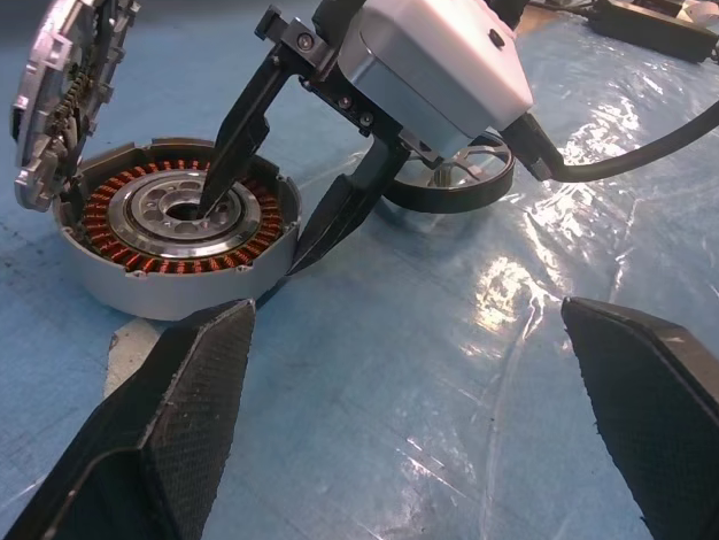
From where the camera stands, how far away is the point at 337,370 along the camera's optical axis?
0.177 meters

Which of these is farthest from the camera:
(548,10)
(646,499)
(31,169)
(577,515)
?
(548,10)

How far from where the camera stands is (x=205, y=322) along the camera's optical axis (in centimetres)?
8.0

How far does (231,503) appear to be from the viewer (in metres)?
0.136

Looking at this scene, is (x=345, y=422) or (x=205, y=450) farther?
(x=345, y=422)

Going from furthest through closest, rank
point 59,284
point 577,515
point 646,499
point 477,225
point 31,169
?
point 477,225 > point 59,284 > point 577,515 > point 31,169 > point 646,499

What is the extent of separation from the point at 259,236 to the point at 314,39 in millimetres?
79

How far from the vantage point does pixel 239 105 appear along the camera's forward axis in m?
0.166

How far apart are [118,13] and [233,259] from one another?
10.1cm

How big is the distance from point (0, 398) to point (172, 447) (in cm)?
12.4

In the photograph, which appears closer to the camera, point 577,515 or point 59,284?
point 577,515

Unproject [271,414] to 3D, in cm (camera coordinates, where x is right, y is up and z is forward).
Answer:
(-3.1, -5.1, 15.8)

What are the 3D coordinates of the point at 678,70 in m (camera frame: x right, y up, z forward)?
(0.474, 0.297, 0.662)

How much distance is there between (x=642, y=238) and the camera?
297 millimetres

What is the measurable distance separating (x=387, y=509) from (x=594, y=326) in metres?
0.092

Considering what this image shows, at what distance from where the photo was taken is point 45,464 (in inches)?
5.28

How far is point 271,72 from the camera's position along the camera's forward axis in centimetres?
16.0

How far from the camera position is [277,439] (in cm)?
15.2

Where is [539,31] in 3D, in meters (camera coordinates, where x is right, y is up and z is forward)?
(0.268, 0.357, 0.665)

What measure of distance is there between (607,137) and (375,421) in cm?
38.1

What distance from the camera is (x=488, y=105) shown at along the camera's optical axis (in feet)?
0.374

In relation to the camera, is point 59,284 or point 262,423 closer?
point 262,423
